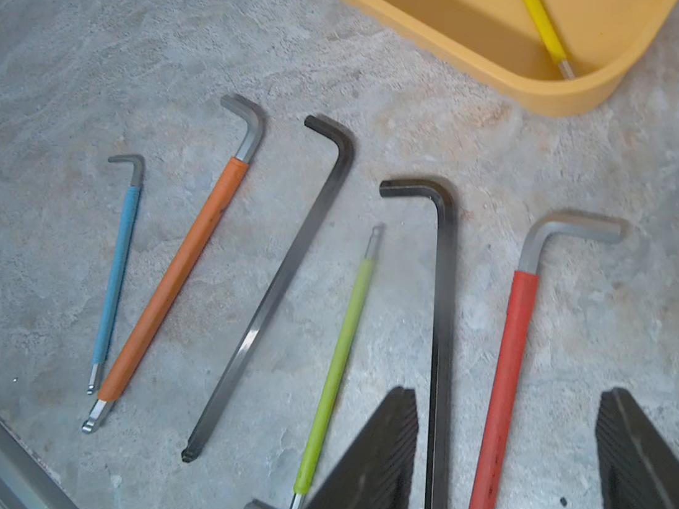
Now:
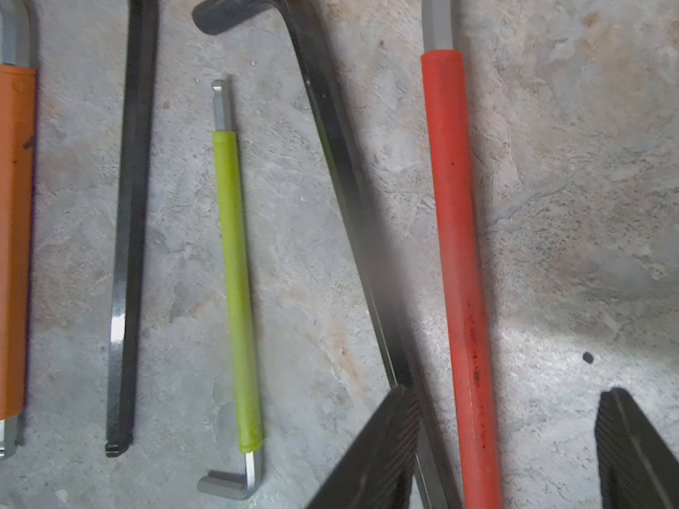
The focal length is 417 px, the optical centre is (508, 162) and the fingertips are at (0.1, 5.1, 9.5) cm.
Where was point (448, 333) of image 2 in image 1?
[478, 453]
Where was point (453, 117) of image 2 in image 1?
[523, 314]
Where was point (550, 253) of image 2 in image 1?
[557, 420]
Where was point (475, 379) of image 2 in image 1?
[489, 493]
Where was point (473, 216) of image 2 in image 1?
[516, 378]
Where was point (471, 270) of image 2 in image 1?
[506, 414]
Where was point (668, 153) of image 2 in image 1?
[644, 382]
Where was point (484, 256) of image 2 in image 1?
[514, 406]
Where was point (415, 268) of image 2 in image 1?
[465, 397]
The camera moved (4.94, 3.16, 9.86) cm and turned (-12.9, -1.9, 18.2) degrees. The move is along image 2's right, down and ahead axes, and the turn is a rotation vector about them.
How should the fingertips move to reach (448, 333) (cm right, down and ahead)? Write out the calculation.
In image 1: (478, 453)
Lens distortion: small, but non-square pixels can throw off triangulation
Depth by eye: about 14.4 cm
Right of the camera: about -2.1 cm
Down from the camera: about 5.5 cm
From the fingertips = (right, down, depth) - fingertips = (-2.1, 5.5, 14.4) - (0.1, 5.1, 9.5) = (-2.2, 0.4, 4.9) cm
Is that point where the fingertips would close? no
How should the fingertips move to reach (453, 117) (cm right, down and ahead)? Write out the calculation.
In image 1: (523, 314)
Lens distortion: small
With the camera's turn undone = (523, 314) rotated by (12.9, 1.9, -18.2) degrees = (566, 202)
Disparity in x = 566 - 453 = 113 px
Pixels from centre = 566 - 508 = 58 px
Depth = (focal length * move right - pixels from centre * move ahead) / disparity = (417 * 4.94 - 58 * 9.86) / 113 = (2059.98 - 571.88) / 113 = 1488.1 / 113 = 13.2 cm
Right of the camera = (x - centre x) * depth / focal length = (453 - 508) * 13.2 / 417 = -1.7 cm
Down from the camera = (y - centre y) * depth / focal length = (117 - 162) * 13.2 / 417 = -1.4 cm
From the fingertips = (right, down, depth) - fingertips = (-1.7, -1.4, 13.2) - (0.1, 5.1, 9.5) = (-1.8, -6.5, 3.7) cm
Is that point where the fingertips would close? no
